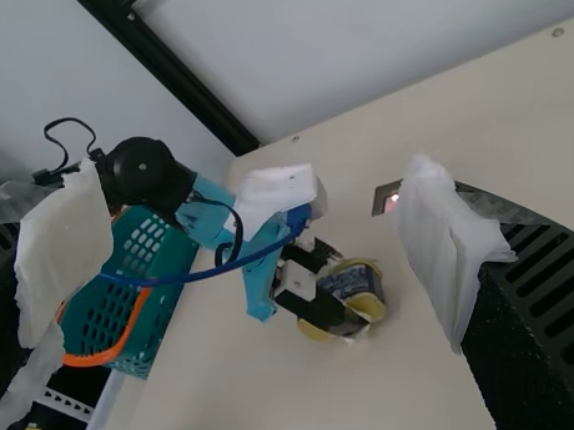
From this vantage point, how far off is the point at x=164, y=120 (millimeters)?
About 1030 mm from the camera.
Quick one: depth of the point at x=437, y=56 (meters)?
Estimated at 0.763 m.
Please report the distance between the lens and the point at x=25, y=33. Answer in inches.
That's 36.5 in.
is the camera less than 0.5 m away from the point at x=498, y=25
no
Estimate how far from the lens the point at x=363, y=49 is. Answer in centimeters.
That's 78.6 cm.
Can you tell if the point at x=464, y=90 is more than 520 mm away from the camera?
yes
